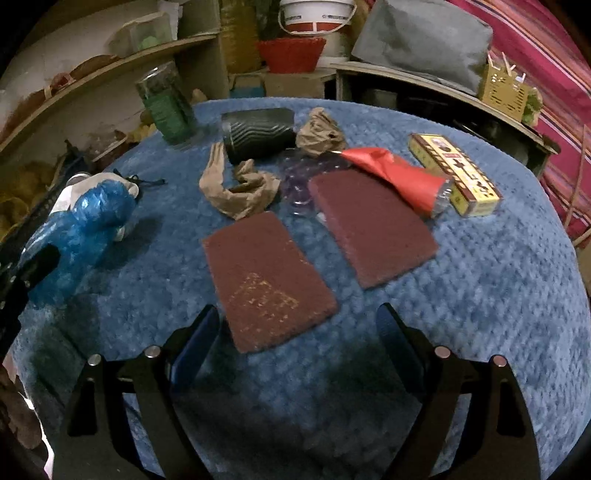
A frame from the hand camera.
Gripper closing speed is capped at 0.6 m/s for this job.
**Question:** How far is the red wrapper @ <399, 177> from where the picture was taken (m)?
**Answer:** 0.142 m.

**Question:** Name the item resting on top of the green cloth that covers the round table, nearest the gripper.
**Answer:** The cloth is blue, not green; a reddish-brown slab is nearest.

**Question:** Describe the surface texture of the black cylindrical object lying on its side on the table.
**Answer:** It has a ridged, wavy texture running around its side.

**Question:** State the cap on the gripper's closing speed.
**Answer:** 0.6 m/s

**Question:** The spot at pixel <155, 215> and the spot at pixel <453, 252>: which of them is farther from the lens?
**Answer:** The spot at pixel <155, 215>.

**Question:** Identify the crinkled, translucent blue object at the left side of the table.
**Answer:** It looks like a crumpled blue plastic bag.

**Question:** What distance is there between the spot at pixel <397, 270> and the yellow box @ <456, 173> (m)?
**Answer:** 0.137 m.

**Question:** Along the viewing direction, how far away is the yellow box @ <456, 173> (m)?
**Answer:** 0.174 m.

